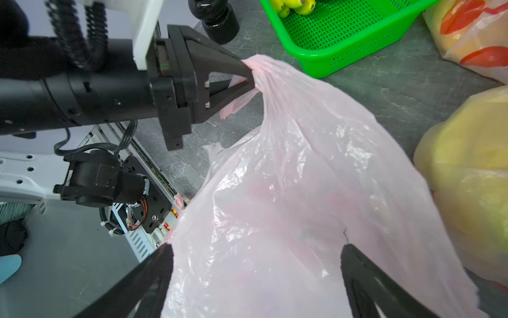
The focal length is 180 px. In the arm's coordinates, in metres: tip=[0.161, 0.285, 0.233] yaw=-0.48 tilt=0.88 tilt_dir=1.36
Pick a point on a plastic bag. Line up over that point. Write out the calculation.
Plastic bag: pixel (461, 154)
Going straight down, the gripper lands at: (297, 239)
Offset right in the image ≈ 0.191 m
Offset up in the image ≈ 0.086 m
Image right, in the arm's axes = (cos(yaw), sin(yaw)) = (cos(-0.48), sin(-0.48)) = (0.887, -0.462)
Image up, in the arm's axes = (-sin(yaw), cos(yaw)) = (0.462, 0.887)
Move = offset right × image right + offset up × image up = 0.191 × (0.887, -0.462) + 0.086 × (0.462, 0.887) = (0.209, -0.012) m
New position = tip + move = (0.161, 0.285) + (0.209, -0.012) = (0.370, 0.273) m
Distance to move = √(0.209² + (-0.012)²) = 0.209 m
Lined up before moving (within 0.02 m)? 0.209 ≥ 0.02, so no
